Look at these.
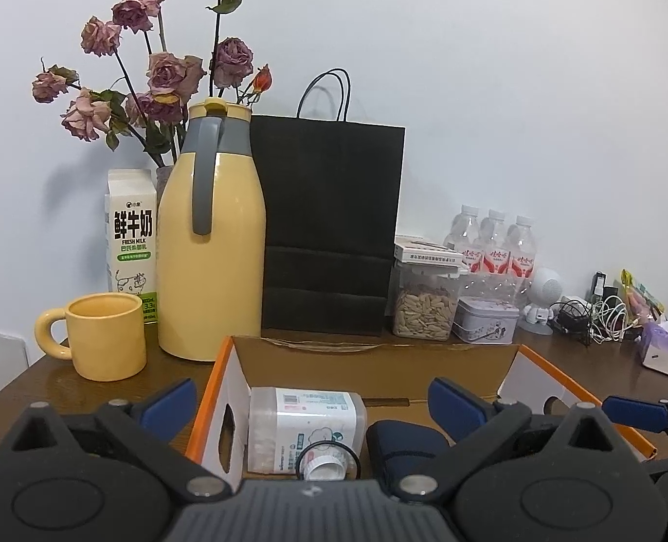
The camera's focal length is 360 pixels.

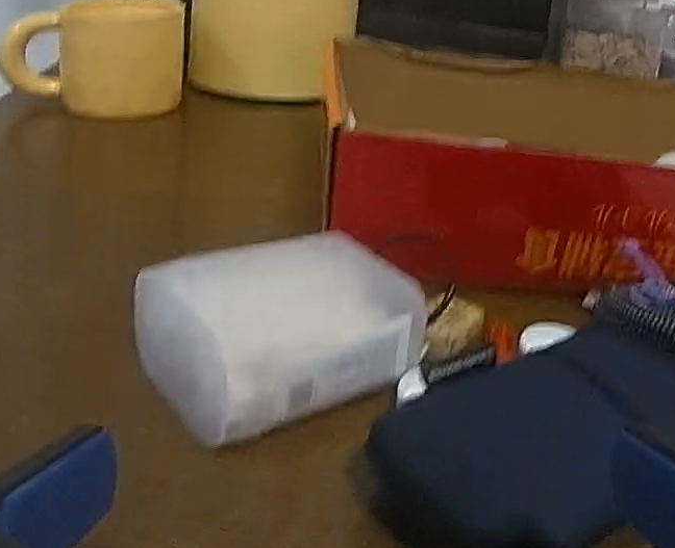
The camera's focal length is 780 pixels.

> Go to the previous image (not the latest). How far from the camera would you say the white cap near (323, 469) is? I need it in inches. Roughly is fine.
Looks like 9 in.
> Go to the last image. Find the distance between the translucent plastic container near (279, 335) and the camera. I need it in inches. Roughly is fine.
Estimated at 9 in.
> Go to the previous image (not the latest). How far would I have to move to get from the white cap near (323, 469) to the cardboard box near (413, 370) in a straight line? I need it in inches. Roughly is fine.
Around 7 in.
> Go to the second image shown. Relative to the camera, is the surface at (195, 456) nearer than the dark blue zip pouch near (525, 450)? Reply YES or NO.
NO.
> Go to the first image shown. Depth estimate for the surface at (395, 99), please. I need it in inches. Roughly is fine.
The surface at (395, 99) sits about 24 in away.
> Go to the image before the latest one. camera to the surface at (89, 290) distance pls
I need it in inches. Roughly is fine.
Maybe 25 in.
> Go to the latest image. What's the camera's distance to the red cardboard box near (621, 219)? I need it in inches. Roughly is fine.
The red cardboard box near (621, 219) sits about 13 in away.
